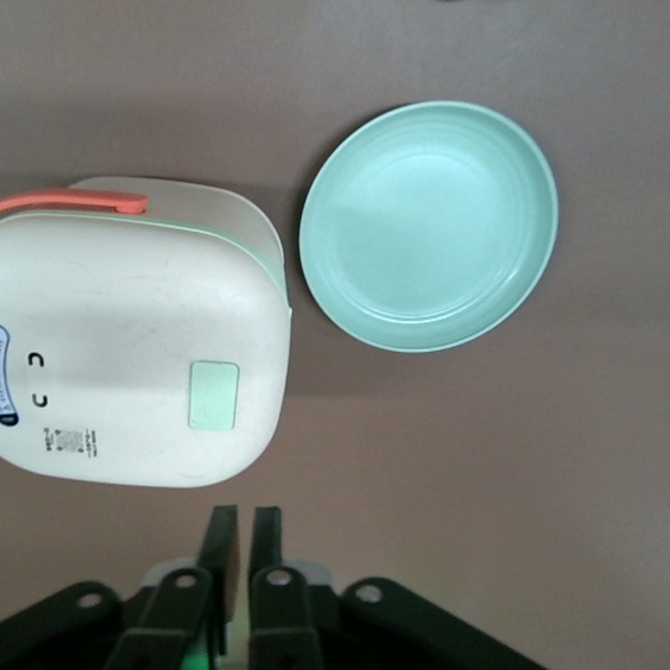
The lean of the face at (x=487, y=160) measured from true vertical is 75°.
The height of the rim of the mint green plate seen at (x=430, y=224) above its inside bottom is 0.017 m.
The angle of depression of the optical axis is 64°.
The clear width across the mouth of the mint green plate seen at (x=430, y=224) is 0.190 m.
